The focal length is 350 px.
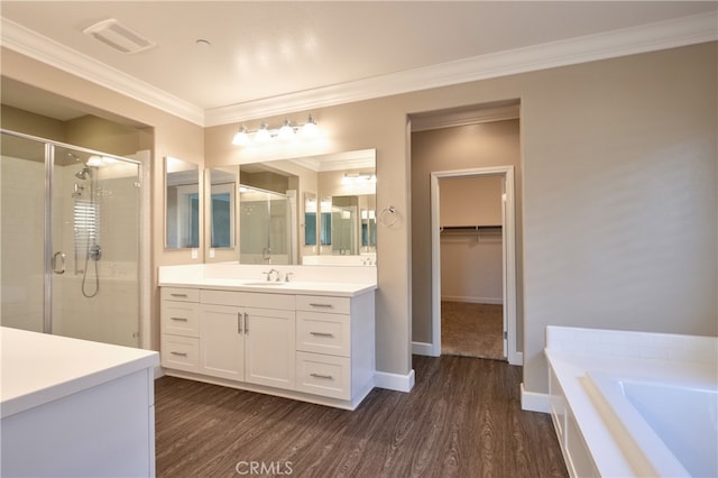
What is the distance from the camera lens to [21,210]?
2.77m

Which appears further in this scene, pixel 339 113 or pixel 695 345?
pixel 339 113

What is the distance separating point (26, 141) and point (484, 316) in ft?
18.8

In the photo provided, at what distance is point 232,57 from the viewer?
2531 millimetres

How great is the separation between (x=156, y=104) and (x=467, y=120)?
9.60ft

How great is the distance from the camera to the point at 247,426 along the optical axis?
2.29 meters

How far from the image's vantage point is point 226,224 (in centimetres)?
353

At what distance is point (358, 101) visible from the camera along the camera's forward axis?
301 cm

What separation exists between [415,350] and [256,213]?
2.24 meters

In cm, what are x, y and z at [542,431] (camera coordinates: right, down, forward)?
(117, 122, 221)

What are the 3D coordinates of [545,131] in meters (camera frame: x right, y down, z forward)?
(1.33, -0.76, 2.47)

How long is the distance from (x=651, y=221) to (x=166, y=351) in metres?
3.89

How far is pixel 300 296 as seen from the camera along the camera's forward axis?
2.60 metres

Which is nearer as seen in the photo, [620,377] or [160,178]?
[620,377]

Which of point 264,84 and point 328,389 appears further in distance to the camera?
point 264,84

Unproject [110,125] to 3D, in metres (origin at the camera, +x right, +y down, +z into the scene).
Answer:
(-2.52, -1.16, 3.53)

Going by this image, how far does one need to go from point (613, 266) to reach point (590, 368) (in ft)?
2.32

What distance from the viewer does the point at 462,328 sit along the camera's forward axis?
487 centimetres

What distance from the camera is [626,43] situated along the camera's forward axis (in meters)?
2.27

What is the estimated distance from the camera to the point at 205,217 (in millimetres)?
3588

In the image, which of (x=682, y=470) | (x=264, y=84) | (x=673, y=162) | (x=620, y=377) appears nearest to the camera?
(x=682, y=470)

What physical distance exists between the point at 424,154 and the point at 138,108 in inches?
108

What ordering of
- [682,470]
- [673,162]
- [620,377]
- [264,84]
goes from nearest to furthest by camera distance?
[682,470] → [620,377] → [673,162] → [264,84]
